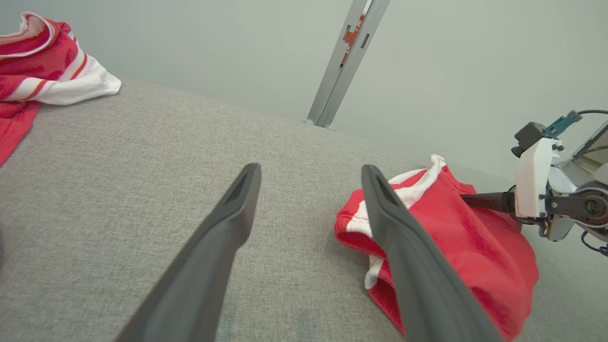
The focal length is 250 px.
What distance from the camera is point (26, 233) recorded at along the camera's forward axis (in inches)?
5.56

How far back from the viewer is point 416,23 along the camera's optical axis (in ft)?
1.92

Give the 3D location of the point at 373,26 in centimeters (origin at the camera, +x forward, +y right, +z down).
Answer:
(58.0, 16.8, -34.6)

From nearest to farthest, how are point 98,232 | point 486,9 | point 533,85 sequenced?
point 98,232
point 486,9
point 533,85

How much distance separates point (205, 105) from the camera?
1.081 feet

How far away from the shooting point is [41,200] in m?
0.16

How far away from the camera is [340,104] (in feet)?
2.29

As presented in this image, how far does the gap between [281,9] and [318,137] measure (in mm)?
366

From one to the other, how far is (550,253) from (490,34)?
1.842ft

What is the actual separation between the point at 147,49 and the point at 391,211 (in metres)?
0.69

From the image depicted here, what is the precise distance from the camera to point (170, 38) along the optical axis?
1.812 ft

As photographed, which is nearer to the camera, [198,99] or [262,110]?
[198,99]

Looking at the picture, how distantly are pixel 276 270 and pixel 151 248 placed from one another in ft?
0.27

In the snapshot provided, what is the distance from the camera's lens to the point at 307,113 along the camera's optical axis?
70.5cm

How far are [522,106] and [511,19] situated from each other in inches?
11.56

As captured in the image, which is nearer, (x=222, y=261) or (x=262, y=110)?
(x=222, y=261)

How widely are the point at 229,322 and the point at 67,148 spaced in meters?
0.19

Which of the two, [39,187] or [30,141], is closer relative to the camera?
[39,187]

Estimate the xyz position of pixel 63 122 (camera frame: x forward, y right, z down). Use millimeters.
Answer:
(218, -220, -44)

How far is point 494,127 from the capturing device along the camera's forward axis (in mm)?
797

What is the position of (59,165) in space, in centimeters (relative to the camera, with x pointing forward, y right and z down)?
(18.2, -18.6, -0.4)

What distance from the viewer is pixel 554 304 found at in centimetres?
25.5

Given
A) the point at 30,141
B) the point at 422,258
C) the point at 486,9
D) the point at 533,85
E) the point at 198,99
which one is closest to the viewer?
the point at 422,258
